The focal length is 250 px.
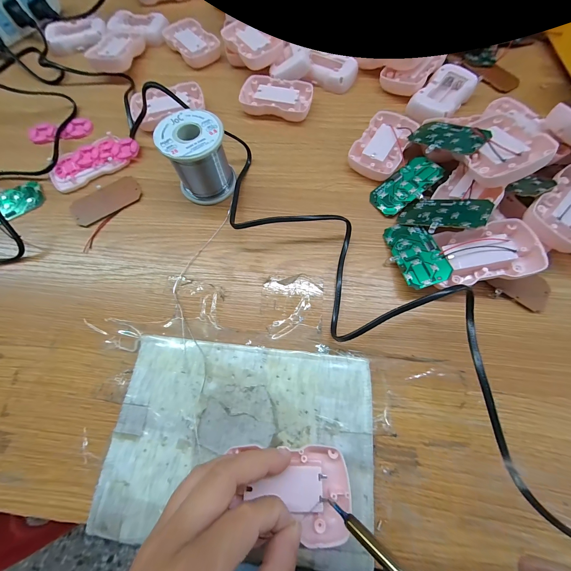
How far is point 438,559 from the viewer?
6.79 inches

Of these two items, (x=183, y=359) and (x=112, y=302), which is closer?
(x=183, y=359)

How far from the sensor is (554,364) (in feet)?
0.705

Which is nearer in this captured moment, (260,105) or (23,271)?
(23,271)

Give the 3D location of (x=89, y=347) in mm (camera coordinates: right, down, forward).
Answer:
(-179, 56, 230)

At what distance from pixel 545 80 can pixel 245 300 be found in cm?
47.8

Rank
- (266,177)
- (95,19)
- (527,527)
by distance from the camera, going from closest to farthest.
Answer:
1. (527,527)
2. (266,177)
3. (95,19)

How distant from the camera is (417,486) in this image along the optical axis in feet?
0.615

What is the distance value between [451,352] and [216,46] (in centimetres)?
49.4

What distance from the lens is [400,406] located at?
20.6 cm

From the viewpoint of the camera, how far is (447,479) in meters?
0.189

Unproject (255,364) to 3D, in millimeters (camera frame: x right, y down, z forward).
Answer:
(-25, 67, 214)

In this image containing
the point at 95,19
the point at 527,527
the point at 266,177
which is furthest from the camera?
the point at 95,19

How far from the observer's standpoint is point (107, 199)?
0.284 meters

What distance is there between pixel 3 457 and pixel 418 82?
1.839ft

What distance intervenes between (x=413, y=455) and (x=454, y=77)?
1.385 feet

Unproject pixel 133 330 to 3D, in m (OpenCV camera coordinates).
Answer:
(-0.140, 0.042, 0.233)

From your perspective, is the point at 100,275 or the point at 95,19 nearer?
the point at 100,275

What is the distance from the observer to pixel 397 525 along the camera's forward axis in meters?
0.180

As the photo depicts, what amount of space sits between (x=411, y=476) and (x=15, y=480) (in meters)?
0.308

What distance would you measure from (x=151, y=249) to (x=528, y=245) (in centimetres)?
35.8

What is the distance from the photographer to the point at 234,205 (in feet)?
0.843

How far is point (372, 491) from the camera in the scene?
18.4cm
